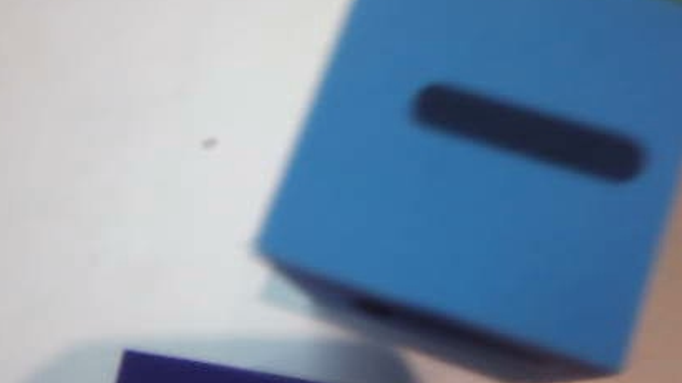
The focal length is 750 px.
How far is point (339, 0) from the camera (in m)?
0.161
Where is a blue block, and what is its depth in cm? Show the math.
Location: (482, 181)
Edge pixels: (321, 86), (674, 197)
Apparent span = sqrt((674 - 321)^2 + (197 - 86)^2) = 370 px
Physical span ≈ 4.9 cm
Distance = focal length * physical span / apparent span = 750 * 4.9 / 370 = 9.9 cm
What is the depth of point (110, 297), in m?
0.153
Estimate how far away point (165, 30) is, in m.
0.163
